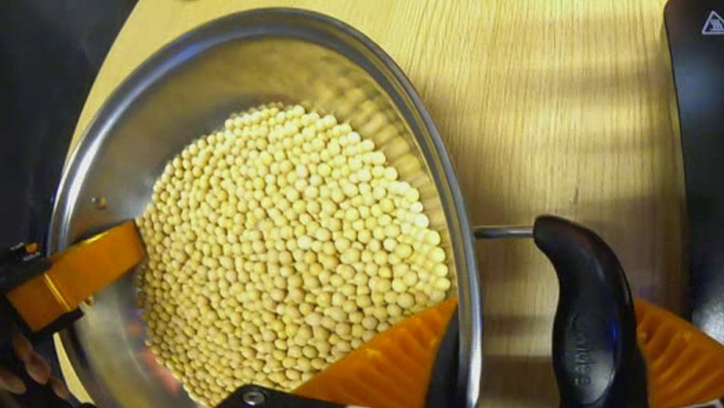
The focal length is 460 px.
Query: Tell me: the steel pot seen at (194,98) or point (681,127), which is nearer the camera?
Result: Point (681,127)
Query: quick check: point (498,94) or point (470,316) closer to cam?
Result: Point (470,316)
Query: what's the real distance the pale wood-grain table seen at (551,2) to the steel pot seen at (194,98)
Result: 8.4 inches
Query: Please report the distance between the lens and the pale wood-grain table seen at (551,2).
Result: 8.5 inches
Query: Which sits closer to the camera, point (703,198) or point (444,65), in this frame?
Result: Point (703,198)
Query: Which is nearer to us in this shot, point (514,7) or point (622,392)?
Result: Point (622,392)
